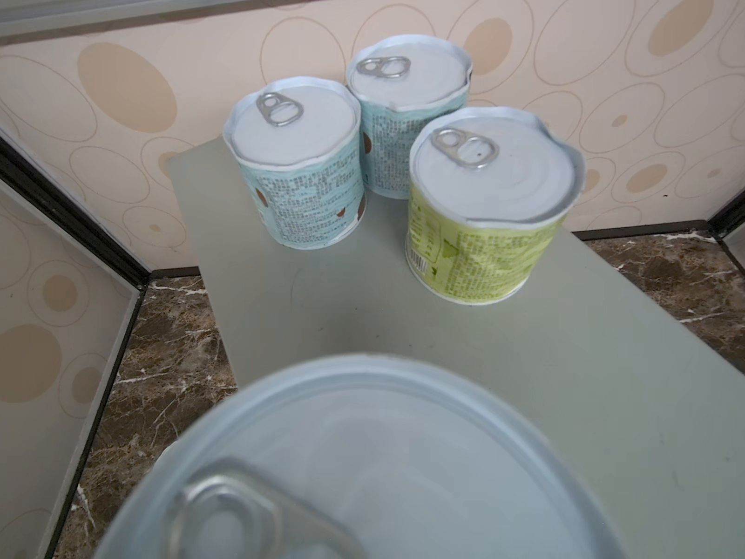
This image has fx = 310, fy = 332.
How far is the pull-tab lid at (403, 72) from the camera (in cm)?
18.5
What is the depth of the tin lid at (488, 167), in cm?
13.3
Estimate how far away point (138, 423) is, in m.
0.503
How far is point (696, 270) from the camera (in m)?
0.557
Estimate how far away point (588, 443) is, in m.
0.136
